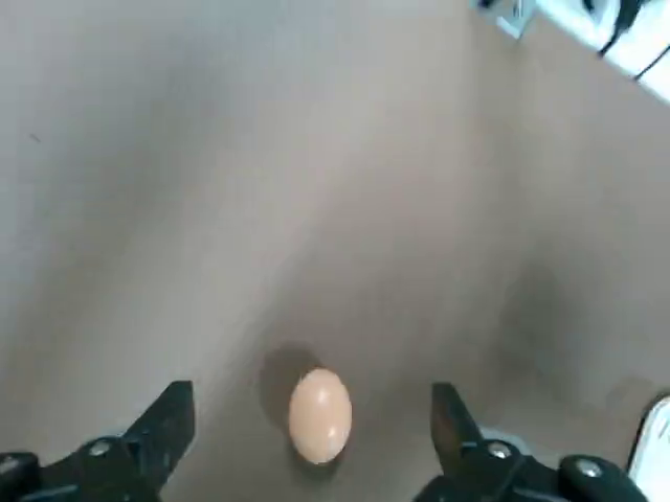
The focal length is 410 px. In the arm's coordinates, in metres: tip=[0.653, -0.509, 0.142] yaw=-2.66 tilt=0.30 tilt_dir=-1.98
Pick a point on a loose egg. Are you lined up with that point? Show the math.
Loose egg: pixel (319, 416)
Spot straight below the gripper: (283, 340)
Gap right in the image ≈ 0.018 m
Gap up in the image ≈ -0.042 m
Image right, in the arm's axes = (cos(yaw), sin(yaw)) = (cos(-2.66), sin(-2.66)) = (-0.886, -0.463)
Image up, in the arm's axes = (-sin(yaw), cos(yaw)) = (0.463, -0.886)
Move = gap right · image right + gap up · image up = 0.018 · (-0.886, -0.463) + (-0.042) · (0.463, -0.886) = (-0.035, 0.029) m
New position = tip + move = (0.653, -0.509) + (-0.035, 0.029) = (0.618, -0.480) m
Distance to move = √((-0.035)² + 0.029²) = 0.045 m
Lined up (within 0.02 m)? 0.045 ≥ 0.02, so no
